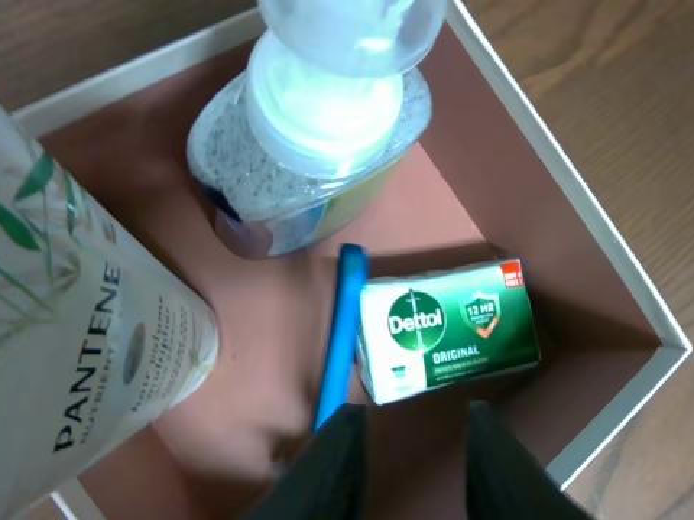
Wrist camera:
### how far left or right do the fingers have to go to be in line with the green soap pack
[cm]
Roughly 2.0 cm right for the green soap pack.

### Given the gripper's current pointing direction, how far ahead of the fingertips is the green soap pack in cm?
I'd say 11.1 cm.

